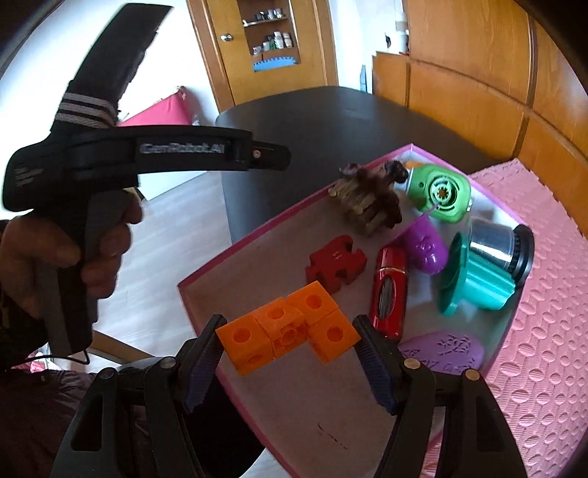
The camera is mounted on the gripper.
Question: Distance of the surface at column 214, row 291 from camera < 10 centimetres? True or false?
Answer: false

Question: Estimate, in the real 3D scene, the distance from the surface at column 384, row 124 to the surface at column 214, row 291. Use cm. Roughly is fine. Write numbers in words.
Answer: fifty centimetres

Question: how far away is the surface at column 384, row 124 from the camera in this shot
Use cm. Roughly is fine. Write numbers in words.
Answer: forty-two centimetres

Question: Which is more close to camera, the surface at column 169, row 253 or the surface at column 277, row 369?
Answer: the surface at column 277, row 369

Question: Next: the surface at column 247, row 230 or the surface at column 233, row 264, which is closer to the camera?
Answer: the surface at column 233, row 264

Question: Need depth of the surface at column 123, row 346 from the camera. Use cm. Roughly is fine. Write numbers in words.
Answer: twenty-eight centimetres

